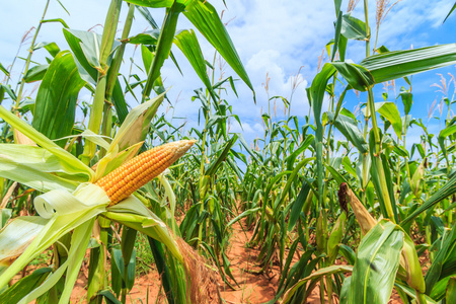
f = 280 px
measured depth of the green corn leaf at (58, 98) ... 21 inches
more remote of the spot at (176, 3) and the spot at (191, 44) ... the spot at (191, 44)
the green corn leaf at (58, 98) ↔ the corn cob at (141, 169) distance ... 10 inches
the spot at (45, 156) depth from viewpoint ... 17 inches
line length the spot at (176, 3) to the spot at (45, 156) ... 13 inches
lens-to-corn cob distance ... 17 inches
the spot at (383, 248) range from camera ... 17 inches
